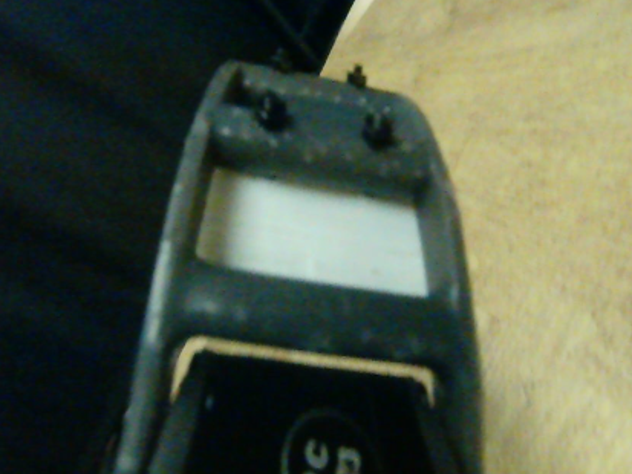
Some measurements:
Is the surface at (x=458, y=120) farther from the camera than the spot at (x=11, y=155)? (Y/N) N.
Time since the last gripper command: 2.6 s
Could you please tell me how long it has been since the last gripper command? It has been 2.6 s since the last gripper command.
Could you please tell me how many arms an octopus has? Eight arms
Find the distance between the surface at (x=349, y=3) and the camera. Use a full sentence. The z-distance from the camera to the surface at (x=349, y=3) is 59.4cm.
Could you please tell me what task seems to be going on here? Unclear, perhaps viewing an object up close
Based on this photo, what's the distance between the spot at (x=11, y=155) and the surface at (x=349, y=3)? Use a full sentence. A straight line from the spot at (x=11, y=155) to the surface at (x=349, y=3) would be 50.1cm long.
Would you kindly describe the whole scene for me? A blurry close-up shows a worn grey object with a rounded end, small black pegs and a white rectangular area in its middle. Below that is a tan-edged black section with part of a circular marking. The left side of the view is very dark, and a tan surface fills the right.
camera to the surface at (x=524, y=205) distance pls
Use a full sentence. The picture puts the surface at (x=524, y=205) at a depth of 22.3cm.
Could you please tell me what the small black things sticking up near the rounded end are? They look like small black pegs or knobs, though their exact purpose is unclear.
